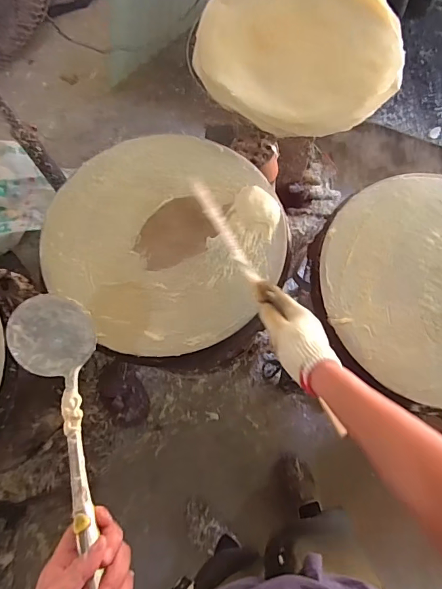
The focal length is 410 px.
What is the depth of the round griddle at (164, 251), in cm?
66.0
